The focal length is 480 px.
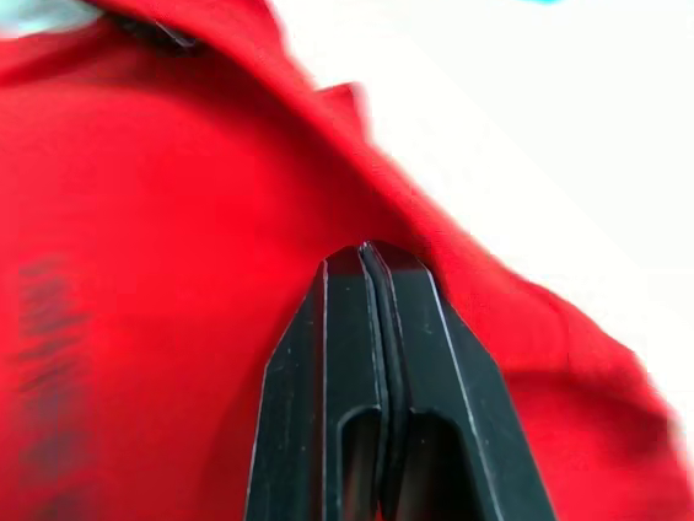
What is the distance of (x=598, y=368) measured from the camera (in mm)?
94

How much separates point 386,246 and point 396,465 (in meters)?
0.036

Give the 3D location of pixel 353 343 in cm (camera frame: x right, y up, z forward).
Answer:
(0.1, -1.1, 6.3)

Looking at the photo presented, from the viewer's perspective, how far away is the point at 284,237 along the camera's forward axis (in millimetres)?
105

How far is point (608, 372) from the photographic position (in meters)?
0.094

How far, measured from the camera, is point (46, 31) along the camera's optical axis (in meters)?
0.156

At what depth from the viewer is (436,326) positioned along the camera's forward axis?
0.067m

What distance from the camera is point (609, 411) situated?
0.308 ft

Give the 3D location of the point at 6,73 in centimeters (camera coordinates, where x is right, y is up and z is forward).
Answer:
(-10.8, 6.0, 14.8)

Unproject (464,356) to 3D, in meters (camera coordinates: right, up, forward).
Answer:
(0.015, -0.013, 0.064)

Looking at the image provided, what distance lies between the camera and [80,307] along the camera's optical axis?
93 millimetres

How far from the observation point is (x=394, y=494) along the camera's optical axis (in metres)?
0.063

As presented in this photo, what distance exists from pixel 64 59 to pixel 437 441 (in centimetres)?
16.2

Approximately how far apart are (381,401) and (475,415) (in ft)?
0.037

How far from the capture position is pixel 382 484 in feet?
0.207

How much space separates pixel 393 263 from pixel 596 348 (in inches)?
1.86

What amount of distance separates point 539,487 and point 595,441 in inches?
1.89

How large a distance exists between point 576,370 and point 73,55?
0.551ft
